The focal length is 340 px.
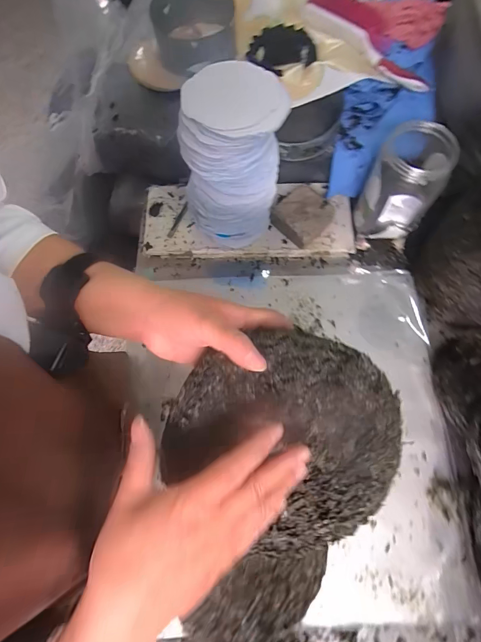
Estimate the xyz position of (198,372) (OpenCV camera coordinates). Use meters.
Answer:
(-0.032, 0.039, 0.277)

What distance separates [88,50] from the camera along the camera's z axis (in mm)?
947

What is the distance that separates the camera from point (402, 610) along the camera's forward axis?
1.822 feet

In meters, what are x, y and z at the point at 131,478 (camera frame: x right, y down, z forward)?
(-0.073, 0.103, 0.243)

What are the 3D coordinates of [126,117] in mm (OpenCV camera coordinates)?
(-248, -449, 714)

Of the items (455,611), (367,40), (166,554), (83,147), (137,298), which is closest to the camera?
(166,554)

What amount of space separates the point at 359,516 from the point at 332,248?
0.528m

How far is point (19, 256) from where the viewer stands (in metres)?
0.284

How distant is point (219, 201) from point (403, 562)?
0.653m

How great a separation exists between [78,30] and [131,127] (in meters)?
0.507

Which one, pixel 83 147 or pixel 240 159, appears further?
pixel 83 147

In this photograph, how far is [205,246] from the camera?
71.2 centimetres

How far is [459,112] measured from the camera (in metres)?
0.662

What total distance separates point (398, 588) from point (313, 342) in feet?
1.712

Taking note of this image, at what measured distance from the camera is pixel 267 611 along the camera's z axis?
40.1 cm

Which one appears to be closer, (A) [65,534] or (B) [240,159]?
(A) [65,534]

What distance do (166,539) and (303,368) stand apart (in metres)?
0.145

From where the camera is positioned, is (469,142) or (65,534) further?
(469,142)

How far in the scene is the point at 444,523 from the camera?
0.578m

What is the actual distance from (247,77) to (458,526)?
2.552 ft

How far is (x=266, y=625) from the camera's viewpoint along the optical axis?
0.396 m

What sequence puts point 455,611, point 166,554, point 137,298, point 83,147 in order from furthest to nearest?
point 83,147, point 455,611, point 137,298, point 166,554

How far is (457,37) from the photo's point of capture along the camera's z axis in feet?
1.971
